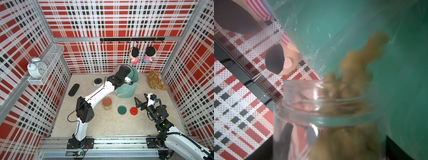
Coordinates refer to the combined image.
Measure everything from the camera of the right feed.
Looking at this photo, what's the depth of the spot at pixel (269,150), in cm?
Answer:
6.9 cm
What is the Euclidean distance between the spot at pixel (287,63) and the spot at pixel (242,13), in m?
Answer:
0.174 m
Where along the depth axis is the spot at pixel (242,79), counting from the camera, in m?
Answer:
0.322 m
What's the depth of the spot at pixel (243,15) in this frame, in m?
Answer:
0.274 m
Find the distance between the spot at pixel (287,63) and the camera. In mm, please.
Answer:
279 mm
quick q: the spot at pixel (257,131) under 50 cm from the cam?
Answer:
yes
